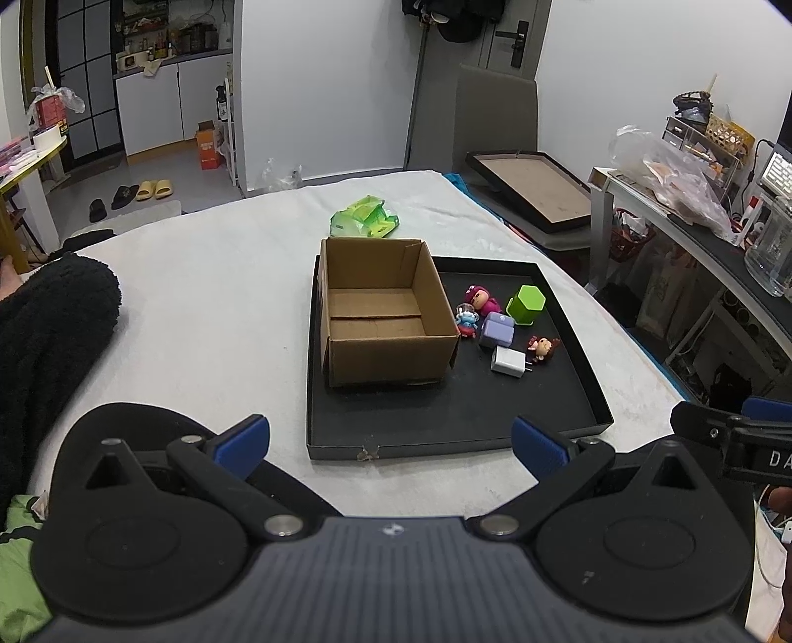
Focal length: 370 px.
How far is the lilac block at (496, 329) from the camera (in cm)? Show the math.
Real size ≈ 5.2 cm
Edge pixels: (494, 348), (499, 313)
Size in pixels = √((499 - 494)² + (348 - 313)²) = 35 px
Depth = focal length × real size / size in pixels = 370 × 5.2 / 35 = 55.0 cm
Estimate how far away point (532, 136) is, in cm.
111.9
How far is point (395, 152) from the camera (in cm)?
187.6
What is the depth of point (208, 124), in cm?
180.7
